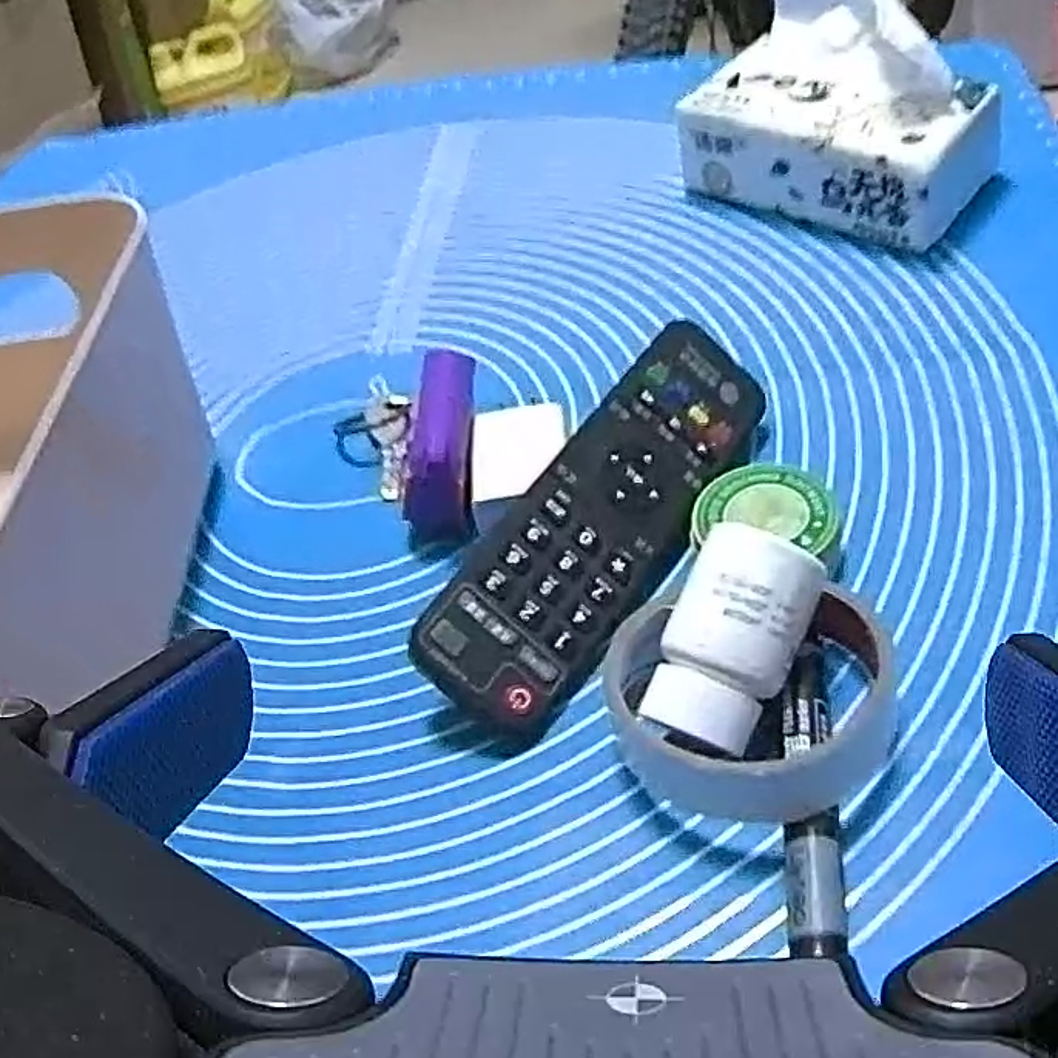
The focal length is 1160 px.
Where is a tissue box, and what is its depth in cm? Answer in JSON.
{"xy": [833, 162], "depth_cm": 50.5}
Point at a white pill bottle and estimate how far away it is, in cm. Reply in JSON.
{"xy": [737, 625], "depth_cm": 31.2}
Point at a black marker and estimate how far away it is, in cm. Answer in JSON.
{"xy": [808, 841], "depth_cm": 28.7}
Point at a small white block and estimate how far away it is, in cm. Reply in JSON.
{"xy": [522, 451], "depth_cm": 40.9}
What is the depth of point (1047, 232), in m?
0.516
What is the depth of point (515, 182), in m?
0.604
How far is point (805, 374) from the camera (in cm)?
45.9
